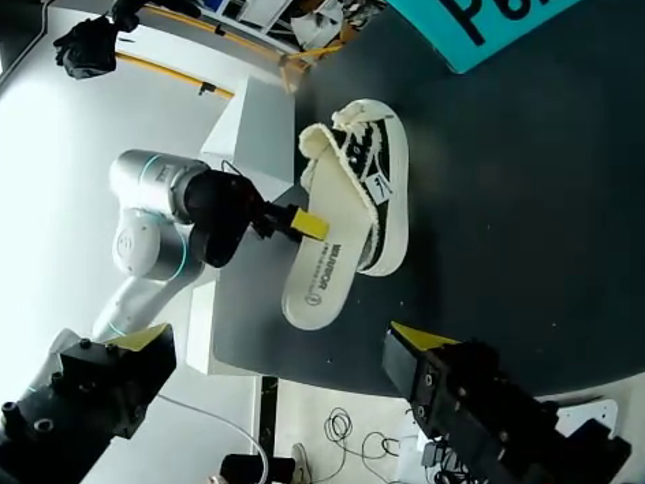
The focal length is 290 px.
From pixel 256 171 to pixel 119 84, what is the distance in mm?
1807

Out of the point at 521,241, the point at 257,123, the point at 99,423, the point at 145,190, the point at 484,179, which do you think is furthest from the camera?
the point at 257,123

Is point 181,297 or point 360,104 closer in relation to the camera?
point 360,104

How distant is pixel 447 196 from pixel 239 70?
7.493 feet

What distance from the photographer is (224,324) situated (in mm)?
718

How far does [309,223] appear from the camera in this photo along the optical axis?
31.0 centimetres

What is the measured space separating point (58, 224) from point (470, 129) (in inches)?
70.70

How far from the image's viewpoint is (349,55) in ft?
1.739

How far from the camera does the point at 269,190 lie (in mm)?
607

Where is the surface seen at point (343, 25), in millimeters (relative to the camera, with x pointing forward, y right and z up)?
(1778, 230, 1667)

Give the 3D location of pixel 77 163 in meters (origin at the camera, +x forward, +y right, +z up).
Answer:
(1.195, -1.431, 0.458)

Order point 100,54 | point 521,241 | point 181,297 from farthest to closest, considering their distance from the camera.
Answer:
point 181,297, point 100,54, point 521,241

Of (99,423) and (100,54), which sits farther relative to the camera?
(100,54)

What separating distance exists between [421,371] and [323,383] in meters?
0.352

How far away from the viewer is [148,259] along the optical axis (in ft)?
1.163

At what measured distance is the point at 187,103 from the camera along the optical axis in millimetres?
1715

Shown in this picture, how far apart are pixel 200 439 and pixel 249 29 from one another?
9.989 ft

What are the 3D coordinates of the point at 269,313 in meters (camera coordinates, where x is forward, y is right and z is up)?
(0.549, -0.101, -0.142)

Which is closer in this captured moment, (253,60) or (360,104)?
(360,104)

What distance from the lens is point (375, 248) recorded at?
31.5 centimetres

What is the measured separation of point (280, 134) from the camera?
61.5cm

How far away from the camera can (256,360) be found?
550 millimetres

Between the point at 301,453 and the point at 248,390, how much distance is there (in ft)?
1.770
